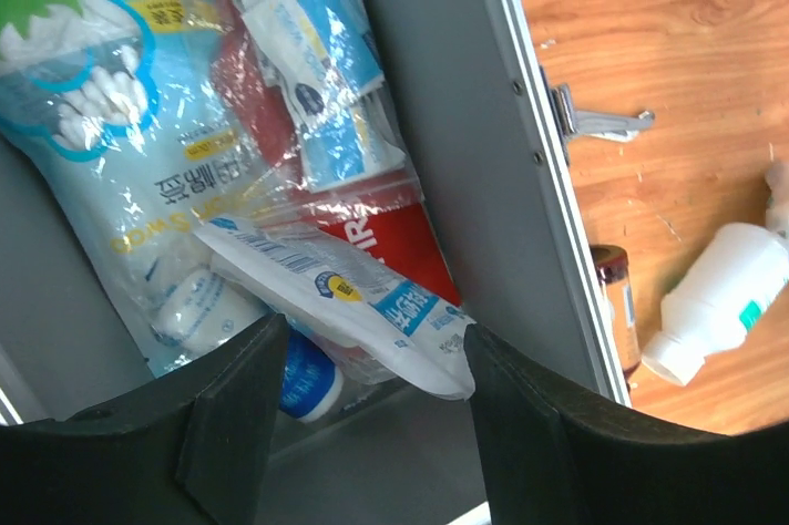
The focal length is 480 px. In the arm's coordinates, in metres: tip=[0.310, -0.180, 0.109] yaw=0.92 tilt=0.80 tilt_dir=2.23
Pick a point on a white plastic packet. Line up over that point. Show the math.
White plastic packet: pixel (385, 327)
Spot straight below the gripper: (364, 322)
Error right in the picture ≈ 0.008 m
Error up in the picture ≈ -0.002 m
Picture right, in the arm's axes = (cos(yaw), sin(yaw)) = (cos(0.92), sin(0.92)) = (0.606, 0.796)
Picture up, in the arm's axes = (-sin(yaw), cos(yaw)) = (-0.796, 0.606)
Move = error right · picture right + error up · picture up = 0.008 · (0.606, 0.796) + (-0.002) · (-0.796, 0.606) = (0.006, 0.005) m
Goal = tip + move = (0.310, -0.180) + (0.006, 0.005) = (0.316, -0.175) m
Length of the move = √(0.006² + 0.005²) = 0.008 m
Lined up to begin with (within 0.02 m)? 0.008 < 0.02, so yes
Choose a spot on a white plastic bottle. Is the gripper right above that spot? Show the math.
White plastic bottle: pixel (740, 274)
Spot straight below the gripper: (364, 322)
Error right in the picture ≈ 0.232 m
Error up in the picture ≈ 0.008 m
Picture right, in the arm's axes = (cos(yaw), sin(yaw)) = (cos(0.92), sin(0.92)) = (0.606, 0.796)
Picture up, in the arm's axes = (-sin(yaw), cos(yaw)) = (-0.796, 0.606)
Move = error right · picture right + error up · picture up = 0.232 · (0.606, 0.796) + 0.008 · (-0.796, 0.606) = (0.134, 0.190) m
Goal = tip + move = (0.310, -0.180) + (0.134, 0.190) = (0.444, 0.010) m
Length of the move = √(0.134² + 0.190²) = 0.232 m
Lined up (within 0.02 m)? 0.232 ≥ 0.02, so no
